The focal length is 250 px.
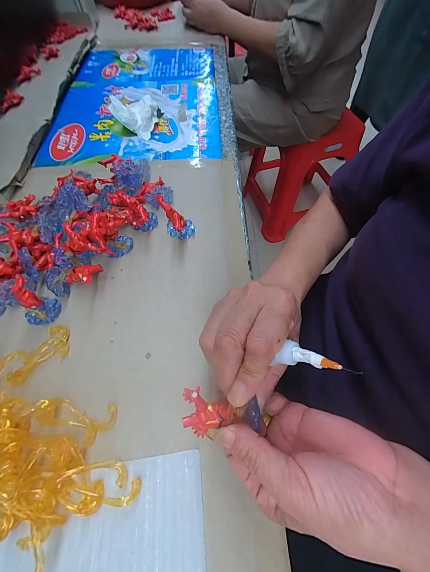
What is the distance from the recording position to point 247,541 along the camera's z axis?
0.679 ft

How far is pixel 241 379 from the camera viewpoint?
17.5 centimetres

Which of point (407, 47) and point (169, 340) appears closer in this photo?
point (169, 340)

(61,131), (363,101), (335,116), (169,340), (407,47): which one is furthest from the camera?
(363,101)

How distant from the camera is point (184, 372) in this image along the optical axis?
0.26 metres

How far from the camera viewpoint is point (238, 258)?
32.1cm

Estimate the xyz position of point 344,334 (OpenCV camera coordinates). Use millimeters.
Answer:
(135, 48, 260)

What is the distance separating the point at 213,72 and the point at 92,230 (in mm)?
482

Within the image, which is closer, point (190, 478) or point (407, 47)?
point (190, 478)

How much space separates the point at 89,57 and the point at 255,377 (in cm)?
74.3

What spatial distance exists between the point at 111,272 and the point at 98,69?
1.678 feet

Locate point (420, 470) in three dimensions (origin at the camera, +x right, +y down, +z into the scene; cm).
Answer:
(13.1, 11.6, 16.3)

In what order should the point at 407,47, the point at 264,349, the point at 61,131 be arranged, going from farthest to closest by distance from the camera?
the point at 407,47 → the point at 61,131 → the point at 264,349

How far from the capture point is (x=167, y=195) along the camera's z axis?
13.44 inches

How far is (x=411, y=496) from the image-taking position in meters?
0.15

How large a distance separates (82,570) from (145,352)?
153 mm

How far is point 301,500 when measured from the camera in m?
0.15

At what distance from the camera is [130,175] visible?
0.33m

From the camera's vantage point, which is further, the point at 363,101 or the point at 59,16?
the point at 363,101

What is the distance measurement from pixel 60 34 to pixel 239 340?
79.7 cm

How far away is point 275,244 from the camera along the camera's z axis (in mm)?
1181

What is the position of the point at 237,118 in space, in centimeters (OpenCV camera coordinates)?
(6.9, -50.1, 71.7)

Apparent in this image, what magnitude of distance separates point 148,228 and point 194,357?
0.579ft
